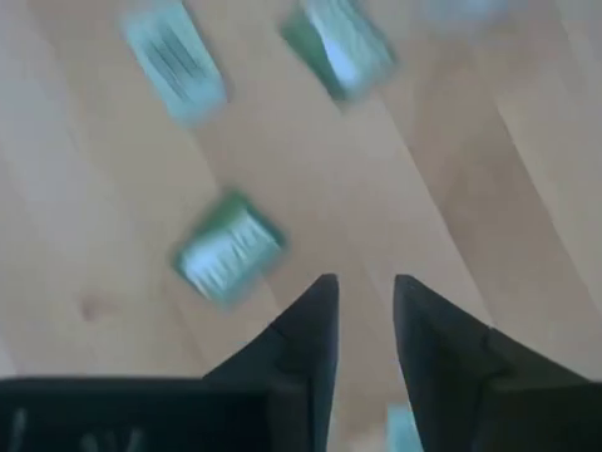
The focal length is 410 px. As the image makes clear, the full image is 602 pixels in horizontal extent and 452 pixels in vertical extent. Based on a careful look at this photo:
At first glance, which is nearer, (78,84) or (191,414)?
(191,414)

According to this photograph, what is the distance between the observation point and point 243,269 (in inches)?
8.21

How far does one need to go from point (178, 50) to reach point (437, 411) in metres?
0.20

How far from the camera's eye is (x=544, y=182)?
0.19 m

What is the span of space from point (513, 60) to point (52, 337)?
273 millimetres

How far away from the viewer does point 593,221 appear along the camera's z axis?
190 mm

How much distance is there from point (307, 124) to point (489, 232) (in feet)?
0.34

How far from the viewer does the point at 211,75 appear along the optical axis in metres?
0.21

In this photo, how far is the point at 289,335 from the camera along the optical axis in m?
0.07

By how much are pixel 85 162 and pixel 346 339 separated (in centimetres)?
16.1

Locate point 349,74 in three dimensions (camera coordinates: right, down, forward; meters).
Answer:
(0.024, -0.075, 0.200)

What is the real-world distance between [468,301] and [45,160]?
0.747 ft

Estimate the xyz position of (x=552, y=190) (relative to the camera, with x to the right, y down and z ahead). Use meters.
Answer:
(0.123, -0.017, 0.191)

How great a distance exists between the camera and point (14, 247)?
0.22 meters

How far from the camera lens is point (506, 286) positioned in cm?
19.5

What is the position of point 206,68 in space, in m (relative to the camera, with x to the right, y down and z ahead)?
(-0.047, -0.079, 0.208)

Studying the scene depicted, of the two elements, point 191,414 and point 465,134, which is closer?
point 191,414

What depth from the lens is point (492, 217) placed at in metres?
0.20

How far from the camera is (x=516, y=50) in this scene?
0.19m

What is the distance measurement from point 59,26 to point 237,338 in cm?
18.4

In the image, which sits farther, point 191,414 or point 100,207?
point 100,207
